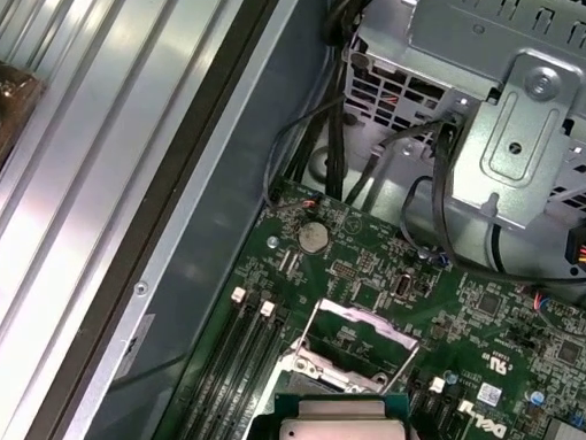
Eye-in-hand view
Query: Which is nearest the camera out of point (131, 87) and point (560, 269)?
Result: Point (560, 269).
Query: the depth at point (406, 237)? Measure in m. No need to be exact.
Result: Around 0.30m.
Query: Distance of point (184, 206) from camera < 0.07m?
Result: No.
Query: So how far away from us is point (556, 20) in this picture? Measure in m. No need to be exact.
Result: Around 0.23m.
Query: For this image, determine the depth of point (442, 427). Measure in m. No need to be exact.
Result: Around 0.28m.
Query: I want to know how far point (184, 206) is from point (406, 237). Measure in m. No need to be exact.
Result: Around 0.18m.
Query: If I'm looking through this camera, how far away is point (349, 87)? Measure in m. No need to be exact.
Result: Around 0.29m.
